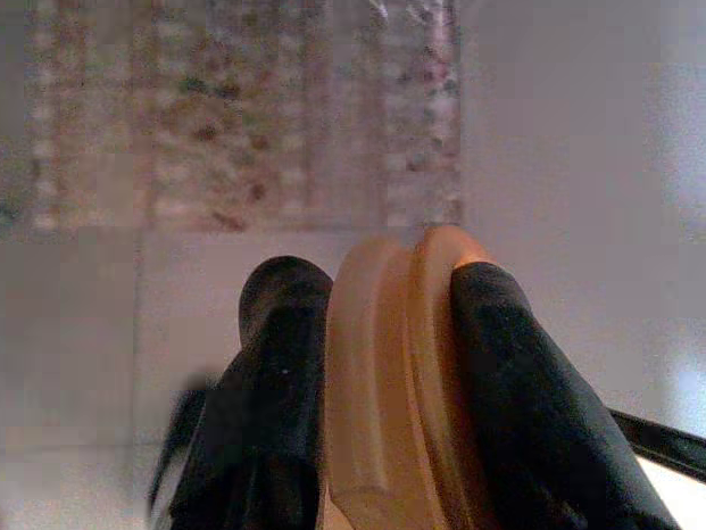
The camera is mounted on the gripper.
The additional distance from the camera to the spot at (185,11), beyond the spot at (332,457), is 60cm.
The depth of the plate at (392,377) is 7cm.
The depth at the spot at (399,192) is 74cm.
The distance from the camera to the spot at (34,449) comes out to 61cm.
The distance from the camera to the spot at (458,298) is 8cm.
